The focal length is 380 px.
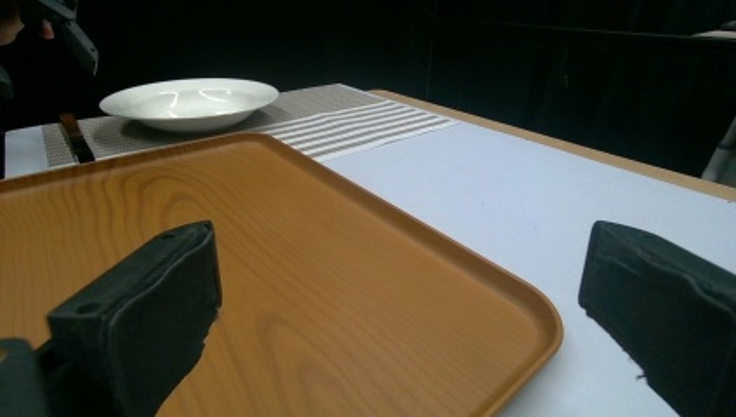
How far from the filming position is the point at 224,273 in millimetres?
232

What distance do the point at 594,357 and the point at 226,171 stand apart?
1.060ft

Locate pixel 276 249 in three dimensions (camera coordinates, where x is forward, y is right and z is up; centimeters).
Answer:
(25.5, -6.1, -2.7)

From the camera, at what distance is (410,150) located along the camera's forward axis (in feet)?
1.407

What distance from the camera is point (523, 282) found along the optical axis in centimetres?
21.8

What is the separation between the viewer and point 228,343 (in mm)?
186

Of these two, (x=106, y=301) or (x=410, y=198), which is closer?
(x=106, y=301)

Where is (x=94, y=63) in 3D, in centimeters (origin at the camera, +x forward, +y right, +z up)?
(34.0, -24.7, 13.3)

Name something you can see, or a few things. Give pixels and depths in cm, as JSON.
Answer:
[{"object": "tray", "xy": [261, 235], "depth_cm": 26.8}, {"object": "plate", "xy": [186, 99], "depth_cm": 53.8}]

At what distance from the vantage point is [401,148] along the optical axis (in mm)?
432

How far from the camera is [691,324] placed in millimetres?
66

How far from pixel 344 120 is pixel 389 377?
39.6 centimetres

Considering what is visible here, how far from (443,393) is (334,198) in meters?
0.185

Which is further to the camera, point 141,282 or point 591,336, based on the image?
point 591,336

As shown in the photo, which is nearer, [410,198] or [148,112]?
[410,198]

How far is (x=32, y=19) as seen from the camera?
1.156 feet

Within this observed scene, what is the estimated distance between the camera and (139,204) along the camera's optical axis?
30.3cm

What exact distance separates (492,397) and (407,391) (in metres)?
0.038
